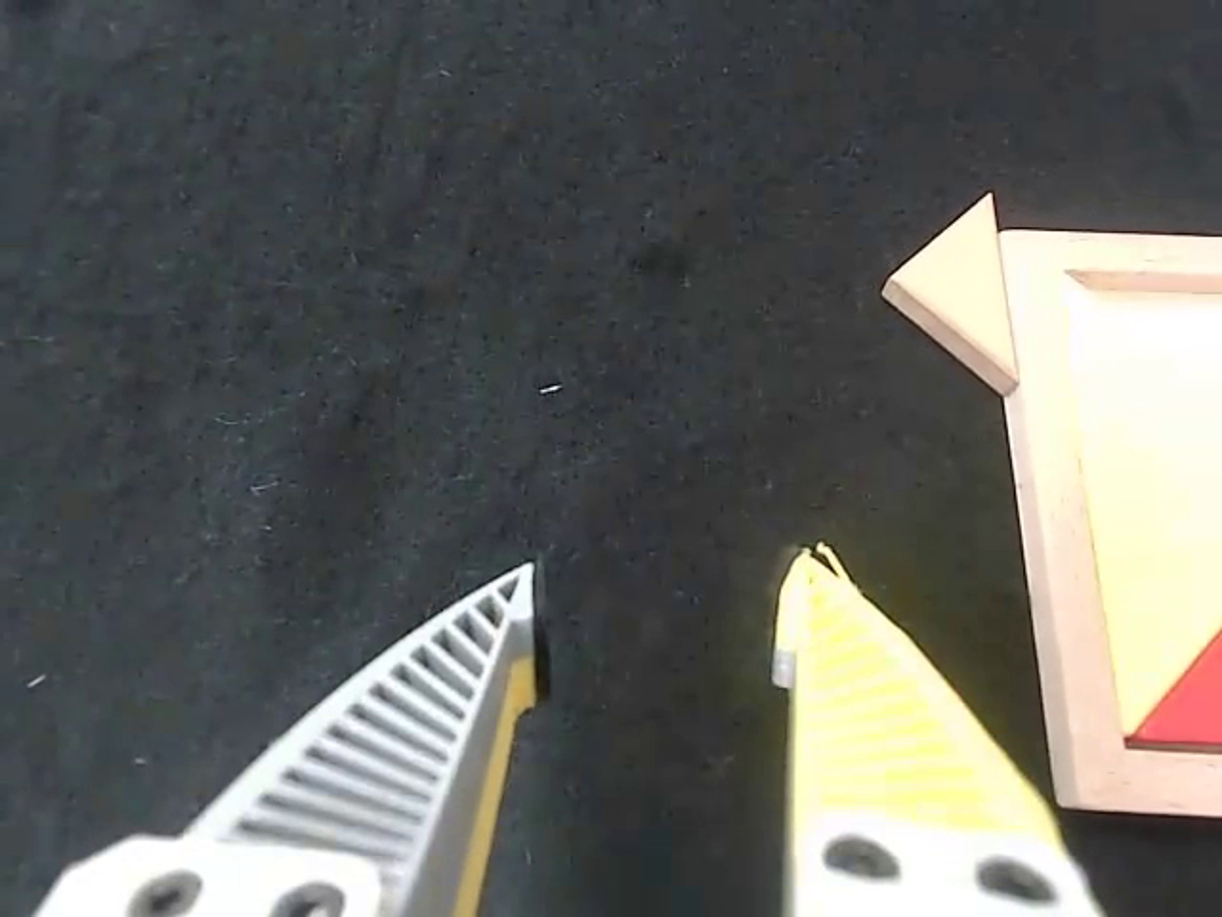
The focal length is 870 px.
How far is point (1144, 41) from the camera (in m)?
0.219
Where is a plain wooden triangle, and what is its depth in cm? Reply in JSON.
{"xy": [961, 293], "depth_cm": 19.0}
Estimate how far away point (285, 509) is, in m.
0.179
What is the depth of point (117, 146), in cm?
21.3
